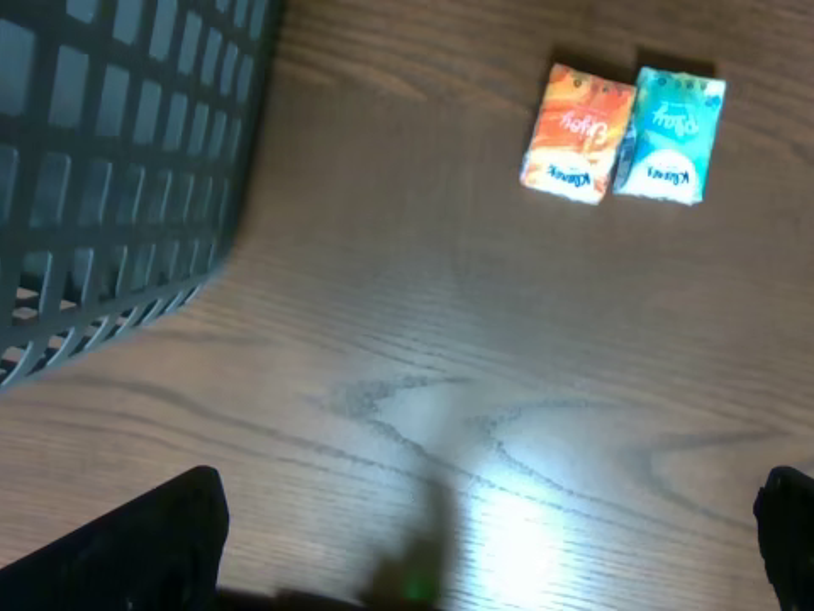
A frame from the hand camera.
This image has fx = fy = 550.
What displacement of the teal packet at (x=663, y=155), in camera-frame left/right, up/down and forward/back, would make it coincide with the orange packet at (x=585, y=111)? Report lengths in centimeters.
left: 4.6 cm, up: 2.7 cm, forward: 0.4 cm

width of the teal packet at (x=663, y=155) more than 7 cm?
no

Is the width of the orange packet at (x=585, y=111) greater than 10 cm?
no

